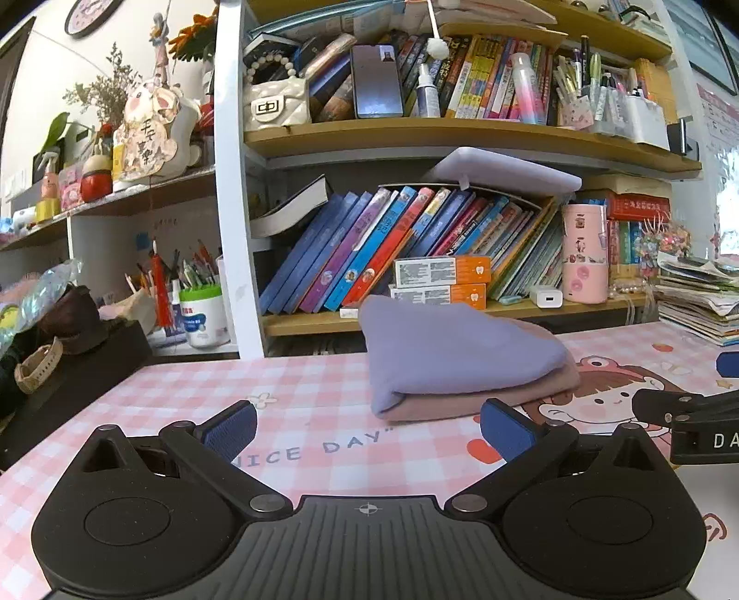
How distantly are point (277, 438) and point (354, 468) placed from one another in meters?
0.081

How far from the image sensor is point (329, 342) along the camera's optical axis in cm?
54.6

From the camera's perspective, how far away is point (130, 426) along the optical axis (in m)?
0.287

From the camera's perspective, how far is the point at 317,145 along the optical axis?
1.625 feet

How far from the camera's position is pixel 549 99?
0.489 m

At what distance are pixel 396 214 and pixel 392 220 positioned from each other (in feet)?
0.039

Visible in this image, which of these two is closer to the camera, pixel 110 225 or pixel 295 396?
pixel 295 396

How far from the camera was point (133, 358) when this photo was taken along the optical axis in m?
0.463

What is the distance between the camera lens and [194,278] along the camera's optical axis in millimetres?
602

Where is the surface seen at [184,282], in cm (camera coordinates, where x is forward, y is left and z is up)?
(60.9, 36.7, 7.3)

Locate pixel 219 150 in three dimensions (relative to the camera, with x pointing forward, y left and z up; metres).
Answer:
(0.412, 0.213, 0.239)

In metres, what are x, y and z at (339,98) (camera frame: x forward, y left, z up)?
(0.469, 0.049, 0.354)

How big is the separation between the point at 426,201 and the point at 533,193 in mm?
187

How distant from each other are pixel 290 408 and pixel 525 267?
0.443 meters

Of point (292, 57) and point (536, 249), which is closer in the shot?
point (292, 57)

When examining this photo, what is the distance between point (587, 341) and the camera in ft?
1.422

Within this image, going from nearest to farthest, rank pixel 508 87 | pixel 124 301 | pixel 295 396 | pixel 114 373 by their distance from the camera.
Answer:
1. pixel 295 396
2. pixel 114 373
3. pixel 508 87
4. pixel 124 301

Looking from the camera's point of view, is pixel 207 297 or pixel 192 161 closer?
pixel 192 161

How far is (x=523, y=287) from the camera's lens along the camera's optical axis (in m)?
0.548

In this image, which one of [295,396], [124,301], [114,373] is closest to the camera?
[295,396]

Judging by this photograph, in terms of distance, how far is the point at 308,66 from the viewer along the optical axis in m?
0.439

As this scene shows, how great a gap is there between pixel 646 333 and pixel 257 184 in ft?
2.394

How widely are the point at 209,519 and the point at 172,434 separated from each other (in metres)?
0.041
